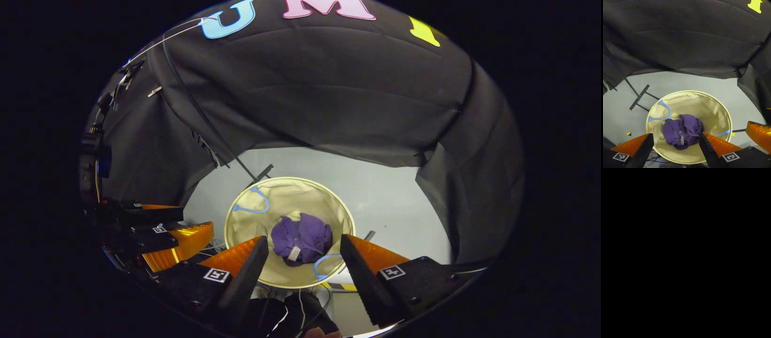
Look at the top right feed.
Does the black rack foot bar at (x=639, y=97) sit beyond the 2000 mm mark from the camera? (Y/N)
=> N.
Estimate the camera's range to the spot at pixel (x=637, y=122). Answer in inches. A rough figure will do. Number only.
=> 30
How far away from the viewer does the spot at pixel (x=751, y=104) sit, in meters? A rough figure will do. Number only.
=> 1.03
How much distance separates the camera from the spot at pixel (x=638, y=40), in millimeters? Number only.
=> 552
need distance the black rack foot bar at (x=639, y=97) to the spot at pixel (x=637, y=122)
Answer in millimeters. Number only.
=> 288
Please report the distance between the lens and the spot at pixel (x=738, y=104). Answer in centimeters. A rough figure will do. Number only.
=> 101
